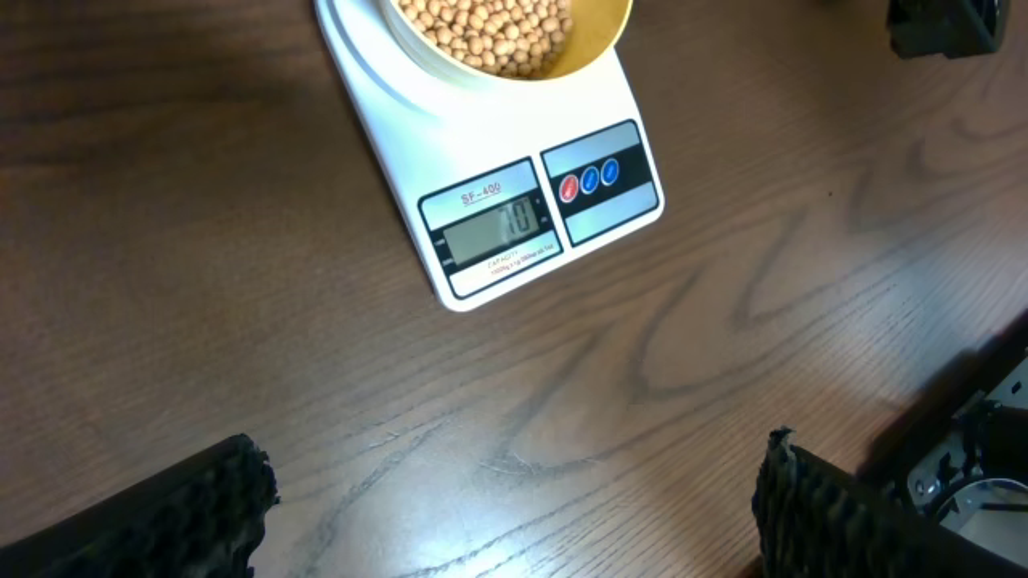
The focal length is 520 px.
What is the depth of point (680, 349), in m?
0.336
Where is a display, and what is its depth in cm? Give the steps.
Location: (484, 233)
Opposite edges: (450, 247), (533, 213)
Size in the image = √((533 - 450)² + (247 - 213)²) = 90 px
Physical size ≈ 4.9 cm
Depth = focal length · physical size / size in the image = 520 · 4.9 / 90 = 28.3 cm
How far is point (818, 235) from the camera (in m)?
0.389
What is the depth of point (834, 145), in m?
0.401
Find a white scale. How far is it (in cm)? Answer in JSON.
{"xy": [519, 167], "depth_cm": 27.6}
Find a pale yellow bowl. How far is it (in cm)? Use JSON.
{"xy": [420, 48], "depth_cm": 21.7}
